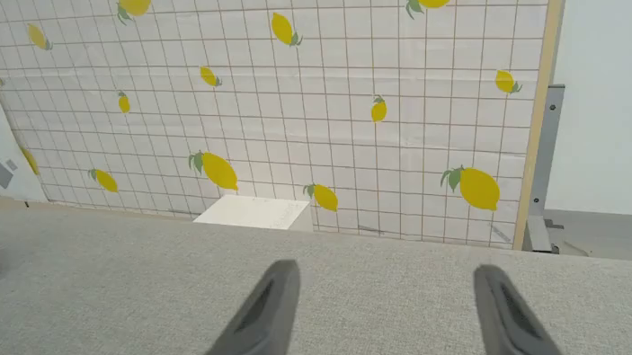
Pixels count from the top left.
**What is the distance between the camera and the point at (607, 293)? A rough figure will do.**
32 centimetres

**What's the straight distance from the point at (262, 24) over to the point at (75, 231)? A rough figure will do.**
55 centimetres

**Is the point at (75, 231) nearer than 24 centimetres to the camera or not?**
Nope

